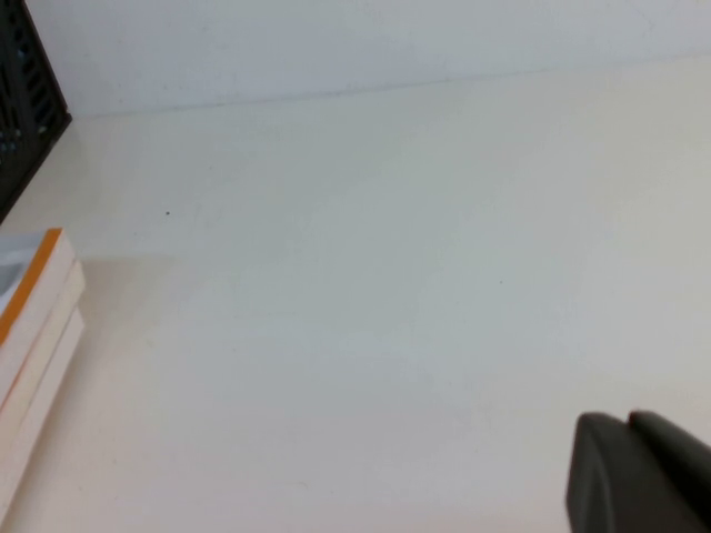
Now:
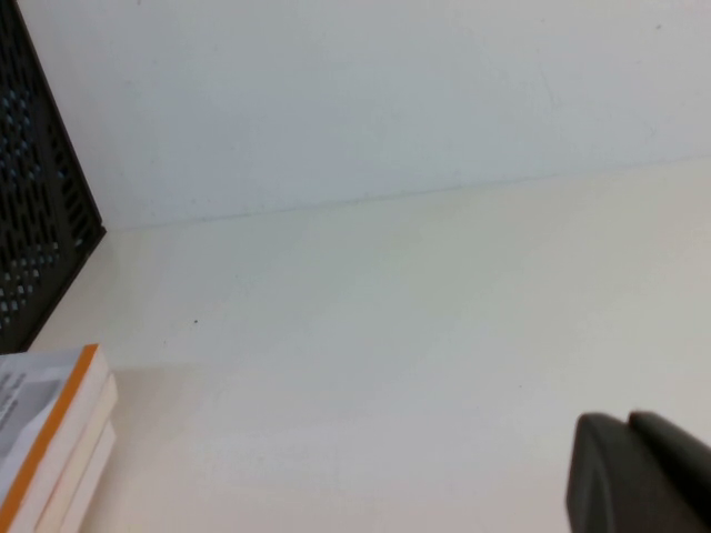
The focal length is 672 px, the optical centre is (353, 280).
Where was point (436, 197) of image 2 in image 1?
[421, 91]
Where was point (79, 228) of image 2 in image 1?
[42, 113]
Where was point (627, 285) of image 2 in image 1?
[613, 185]
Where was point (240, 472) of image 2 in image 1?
[214, 362]
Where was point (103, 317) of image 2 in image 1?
[70, 206]
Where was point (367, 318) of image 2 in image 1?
[346, 213]
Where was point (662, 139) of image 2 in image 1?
[659, 35]
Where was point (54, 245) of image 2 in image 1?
[17, 132]
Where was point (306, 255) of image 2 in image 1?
[283, 149]
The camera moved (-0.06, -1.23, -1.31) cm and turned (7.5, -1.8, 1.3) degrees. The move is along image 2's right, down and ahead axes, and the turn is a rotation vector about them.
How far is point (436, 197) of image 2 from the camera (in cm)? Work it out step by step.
Same point in image 1: (421, 91)
Lens distortion: small
Without the rotation = (421, 91) rotated by (-7.5, 1.8, -1.3) degrees = (437, 181)
Disparity in y = 181 - 197 = -16 px
Pixels from centre = 181 - 280 = -99 px
Depth = (focal length * move down - pixels from centre * move ahead) / disparity = (672 * (-1.23) - (-99) * (-1.31)) / (-16) = (-826.56 - 129.69) / (-16) = -956.25 / (-16) = 59.8 cm
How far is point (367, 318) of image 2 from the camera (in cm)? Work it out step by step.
Same point in image 1: (346, 213)
Lens distortion: small
Without the rotation = (346, 213) rotated by (-7.5, 1.8, -1.3) degrees = (367, 301)
Disparity in y = 301 - 318 = -17 px
Pixels from centre = 301 - 280 = 21 px
Depth = (focal length * move down - pixels from centre * move ahead) / disparity = (672 * (-1.23) - 21 * (-1.31)) / (-17) = (-826.56 - (-27.51)) / (-17) = -799.05 / (-17) = 47.0 cm
